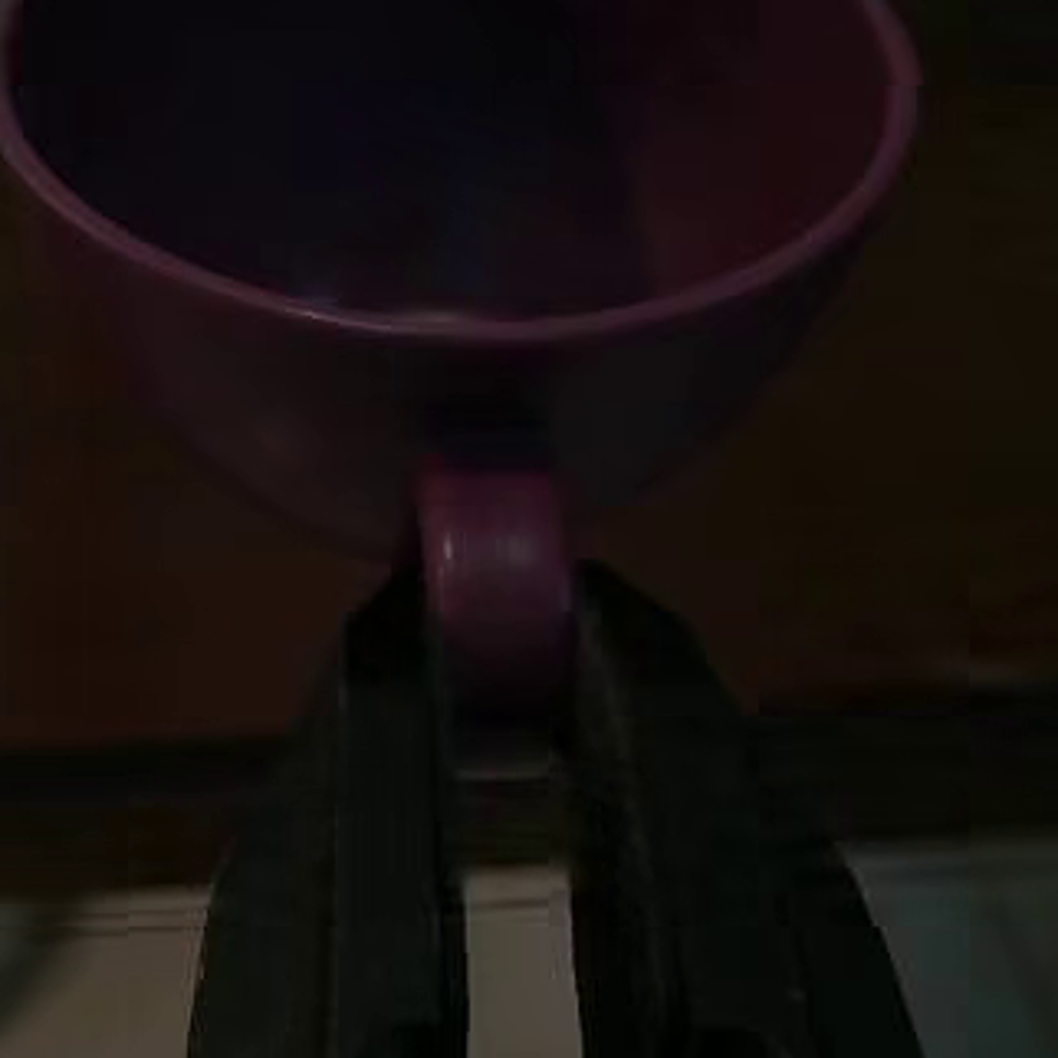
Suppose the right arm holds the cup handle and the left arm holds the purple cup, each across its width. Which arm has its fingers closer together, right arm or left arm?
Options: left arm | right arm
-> right arm
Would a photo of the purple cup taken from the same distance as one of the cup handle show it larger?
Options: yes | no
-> yes
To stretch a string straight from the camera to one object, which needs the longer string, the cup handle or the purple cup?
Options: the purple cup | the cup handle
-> the purple cup
